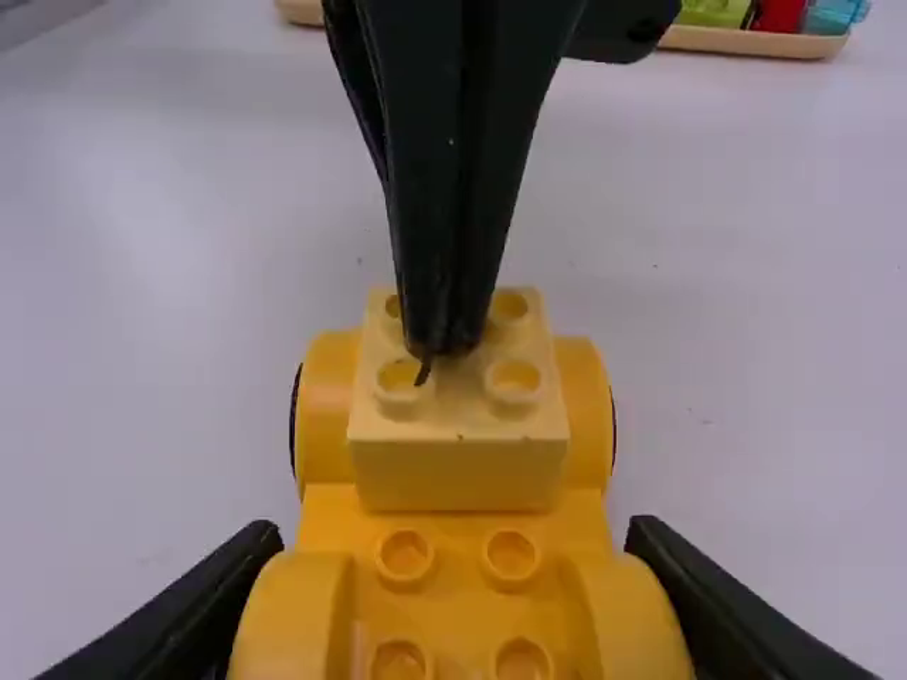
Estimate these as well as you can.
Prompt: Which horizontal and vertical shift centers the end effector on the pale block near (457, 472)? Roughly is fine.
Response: 0 centimeters to the left and 2 centimeters up.

